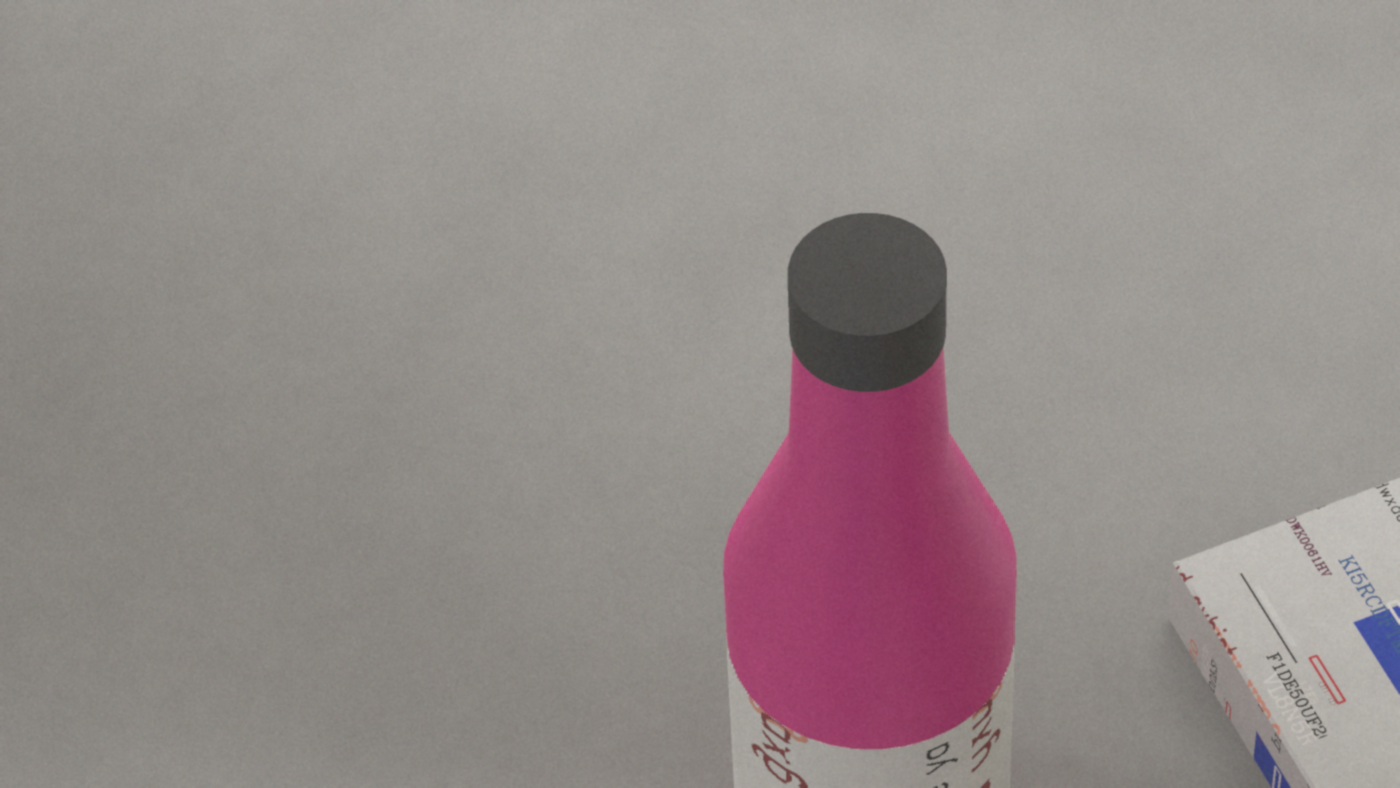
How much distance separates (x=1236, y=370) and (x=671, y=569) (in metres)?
0.152

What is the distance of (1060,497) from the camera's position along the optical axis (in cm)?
109.4

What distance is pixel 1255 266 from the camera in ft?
3.729

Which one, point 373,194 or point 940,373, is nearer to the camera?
point 940,373

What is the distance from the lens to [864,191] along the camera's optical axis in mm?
1157

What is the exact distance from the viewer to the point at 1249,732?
1040mm

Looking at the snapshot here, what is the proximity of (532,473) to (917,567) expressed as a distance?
0.238 metres

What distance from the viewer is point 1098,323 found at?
112.7cm

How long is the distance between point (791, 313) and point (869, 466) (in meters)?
0.038

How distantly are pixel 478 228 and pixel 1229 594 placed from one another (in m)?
0.229

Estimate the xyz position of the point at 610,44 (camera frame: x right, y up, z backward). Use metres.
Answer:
(-0.024, 0.093, -1.192)

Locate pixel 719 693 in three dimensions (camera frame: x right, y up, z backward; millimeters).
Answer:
(5, -71, -1062)

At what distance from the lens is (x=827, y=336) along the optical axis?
0.834 m

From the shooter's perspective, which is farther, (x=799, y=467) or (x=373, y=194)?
(x=373, y=194)

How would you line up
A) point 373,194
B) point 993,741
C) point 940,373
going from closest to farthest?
point 940,373 → point 993,741 → point 373,194

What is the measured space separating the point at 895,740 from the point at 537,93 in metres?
0.320

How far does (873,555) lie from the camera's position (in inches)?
34.56

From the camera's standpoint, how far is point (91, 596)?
1.086 metres

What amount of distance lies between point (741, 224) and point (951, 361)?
0.070 m

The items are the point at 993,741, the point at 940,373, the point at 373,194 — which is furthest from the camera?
the point at 373,194

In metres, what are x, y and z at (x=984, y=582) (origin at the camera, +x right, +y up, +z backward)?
(0.057, -0.038, -0.896)

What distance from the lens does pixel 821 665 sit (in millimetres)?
894

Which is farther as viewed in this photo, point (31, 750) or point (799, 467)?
point (31, 750)
